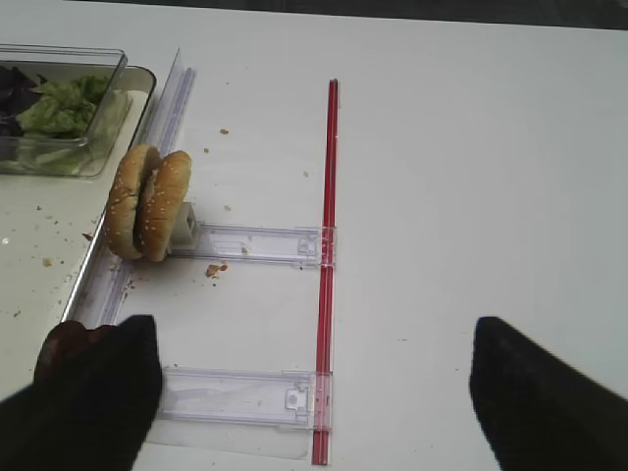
### How far back from pixel (186,445) is pixel (605,134) along the optical axis? (Unit: centimeters)
Around 20.5 cm, I think.

### dist pixel (173,407) to pixel (186,445)? (Unit: centimeters)
Close to 2.7 cm.

### Measure the straight-line distance from pixel (605,134) to pixel (329,281). (Unit: centimeters)
Estimated: 35.2 cm.

### If you measured straight from pixel (269,370) to pixel (116,135) with a ruler, what would you get? (Unit: centimeters)
~28.3 cm

### How far back from pixel (476,437) is pixel (329,281) along the optical axis? (Unit: centimeters)
I'd say 8.4 cm.

### For my depth test, please say which of pixel (173,407) and pixel (116,135) is the farther object.
My answer is pixel (116,135).

### Pixel (269,370) is how far from the camera? (Unit: centimeters)
The camera is 34.3 cm from pixel (269,370).

